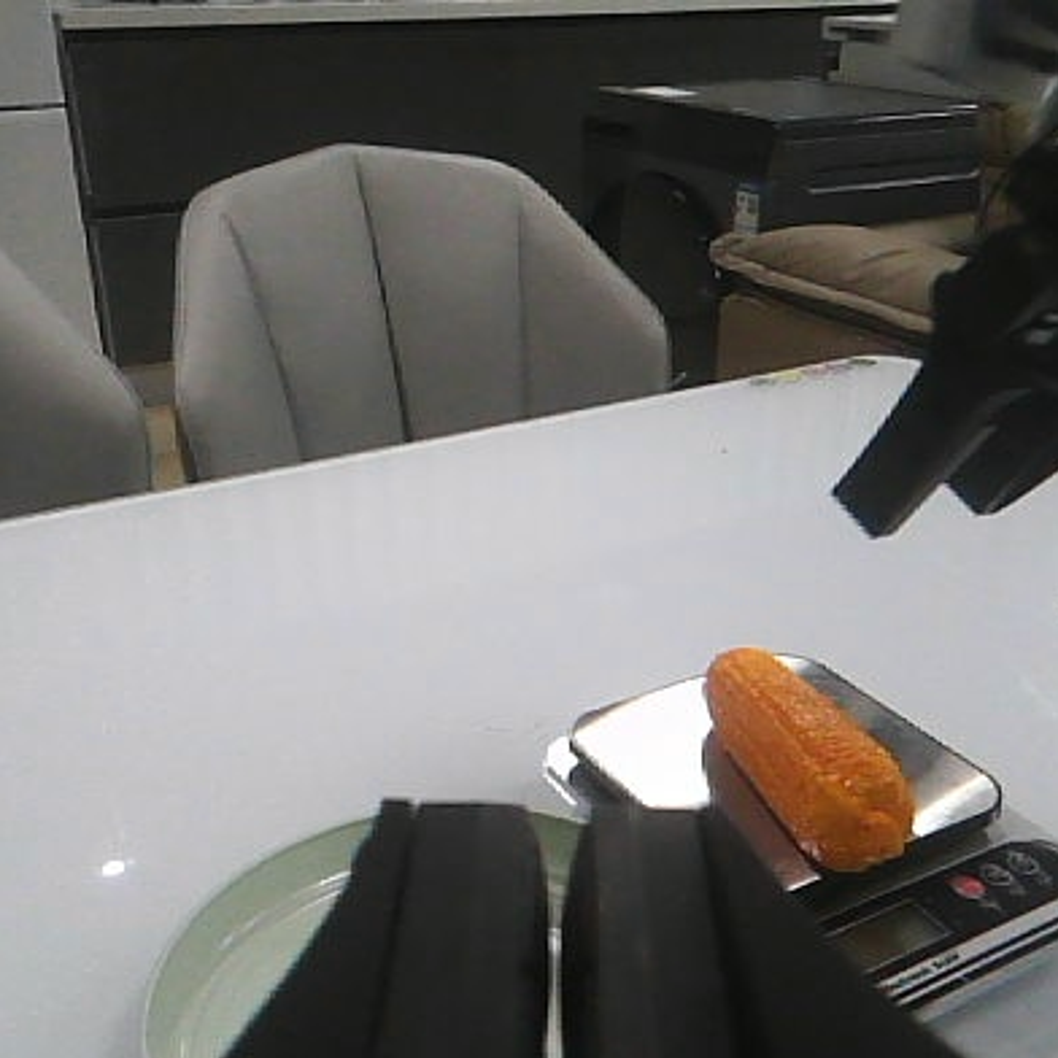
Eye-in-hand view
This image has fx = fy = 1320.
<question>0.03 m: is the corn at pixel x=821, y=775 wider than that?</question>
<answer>yes</answer>
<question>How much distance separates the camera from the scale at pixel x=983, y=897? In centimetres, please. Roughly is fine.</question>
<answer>49 cm</answer>
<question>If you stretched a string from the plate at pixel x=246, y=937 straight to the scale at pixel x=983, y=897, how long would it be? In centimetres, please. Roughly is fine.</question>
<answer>27 cm</answer>
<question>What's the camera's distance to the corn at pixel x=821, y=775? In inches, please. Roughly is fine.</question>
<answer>19 in</answer>
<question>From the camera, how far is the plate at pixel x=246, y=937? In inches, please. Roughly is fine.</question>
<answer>19 in</answer>
